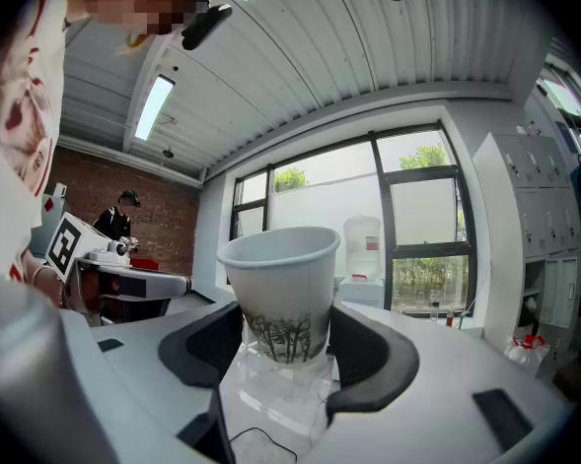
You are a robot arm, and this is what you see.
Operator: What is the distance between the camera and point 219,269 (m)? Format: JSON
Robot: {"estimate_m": 2.518}
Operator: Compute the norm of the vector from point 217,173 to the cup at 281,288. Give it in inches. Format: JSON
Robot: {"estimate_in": 136.5}
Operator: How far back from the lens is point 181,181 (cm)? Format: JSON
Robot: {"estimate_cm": 275.7}
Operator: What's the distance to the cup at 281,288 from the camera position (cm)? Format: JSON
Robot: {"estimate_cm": 5.8}
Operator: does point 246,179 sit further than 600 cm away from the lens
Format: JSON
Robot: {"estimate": false}
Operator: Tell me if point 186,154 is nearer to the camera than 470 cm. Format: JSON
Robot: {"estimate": true}
